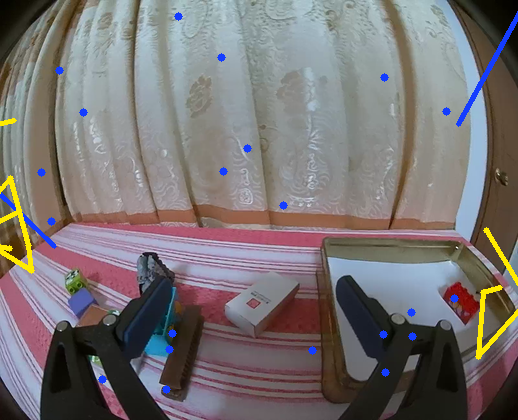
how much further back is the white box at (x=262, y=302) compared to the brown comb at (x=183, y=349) 5 cm
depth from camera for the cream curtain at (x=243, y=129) 31 cm
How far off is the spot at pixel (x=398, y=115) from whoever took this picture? 25 cm
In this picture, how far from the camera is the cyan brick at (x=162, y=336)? 13 cm
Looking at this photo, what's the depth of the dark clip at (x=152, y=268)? 19 cm
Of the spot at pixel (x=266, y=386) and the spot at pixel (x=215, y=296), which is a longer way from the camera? The spot at pixel (x=215, y=296)
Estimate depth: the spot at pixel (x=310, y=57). 24 cm
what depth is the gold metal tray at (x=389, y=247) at 25 cm
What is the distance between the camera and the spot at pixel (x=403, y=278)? 22 cm
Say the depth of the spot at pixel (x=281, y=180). 36 cm
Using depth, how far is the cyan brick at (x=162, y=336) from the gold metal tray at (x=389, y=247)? 32 cm
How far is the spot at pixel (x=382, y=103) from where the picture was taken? 25 cm
